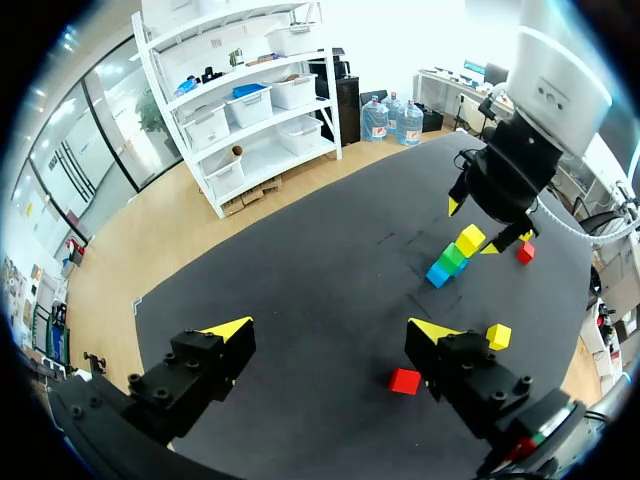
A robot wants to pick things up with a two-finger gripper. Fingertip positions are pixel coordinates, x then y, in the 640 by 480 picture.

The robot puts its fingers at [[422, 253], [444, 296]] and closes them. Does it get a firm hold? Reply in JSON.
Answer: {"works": false, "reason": "slips"}

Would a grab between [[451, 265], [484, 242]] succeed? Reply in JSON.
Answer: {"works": true}

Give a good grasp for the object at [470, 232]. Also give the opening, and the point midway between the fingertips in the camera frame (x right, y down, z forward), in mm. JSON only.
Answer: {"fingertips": [[447, 238], [470, 267]], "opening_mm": 55, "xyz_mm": [185, 11, 260]}

